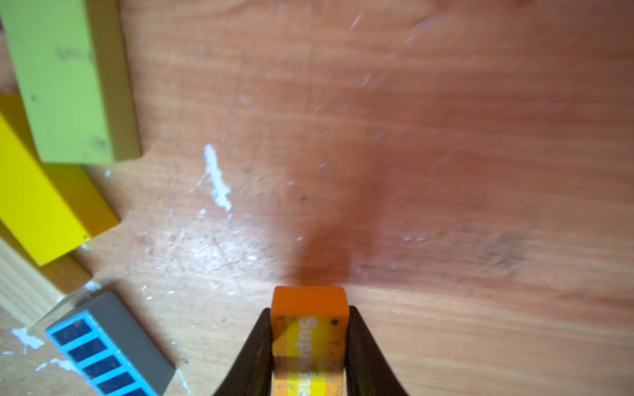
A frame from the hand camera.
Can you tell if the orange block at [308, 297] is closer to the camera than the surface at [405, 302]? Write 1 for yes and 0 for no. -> 1
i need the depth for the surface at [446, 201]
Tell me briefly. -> 0.103m.
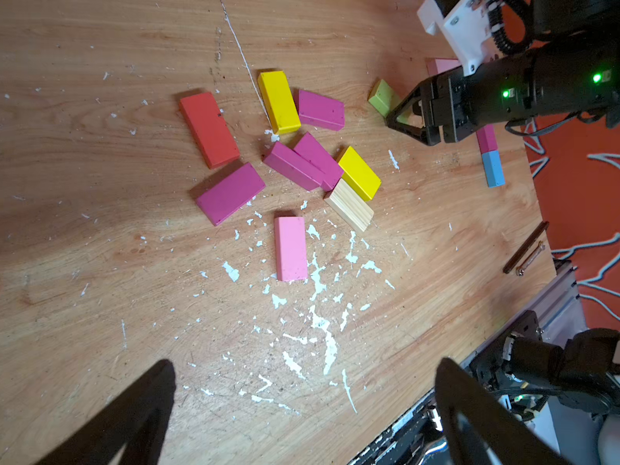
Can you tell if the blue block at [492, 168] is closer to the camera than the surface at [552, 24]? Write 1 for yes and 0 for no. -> 0
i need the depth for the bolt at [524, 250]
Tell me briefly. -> 0.485m.
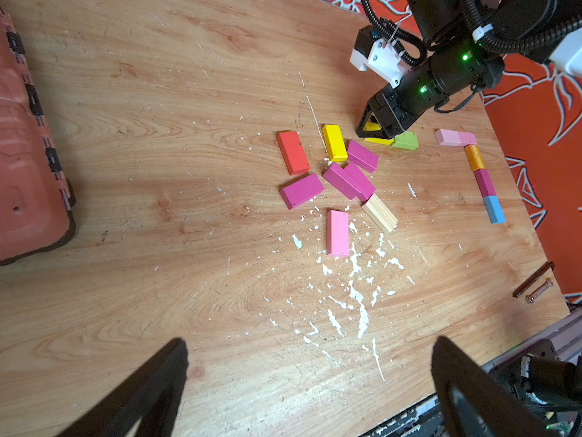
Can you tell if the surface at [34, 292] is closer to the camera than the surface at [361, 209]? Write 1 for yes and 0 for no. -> 1
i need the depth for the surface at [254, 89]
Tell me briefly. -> 0.379m.
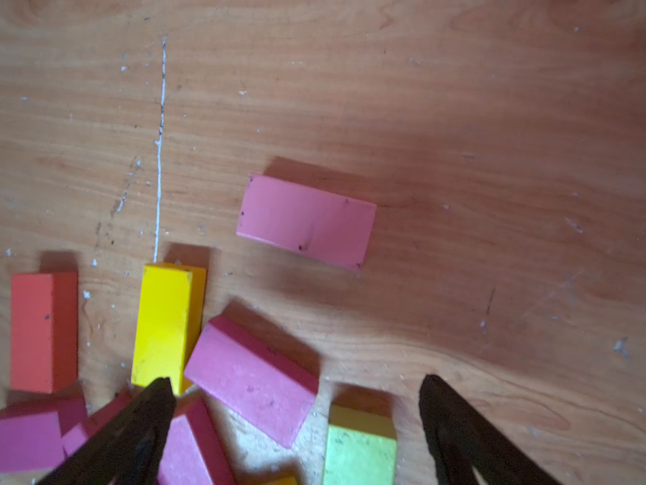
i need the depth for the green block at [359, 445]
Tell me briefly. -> 0.121m.
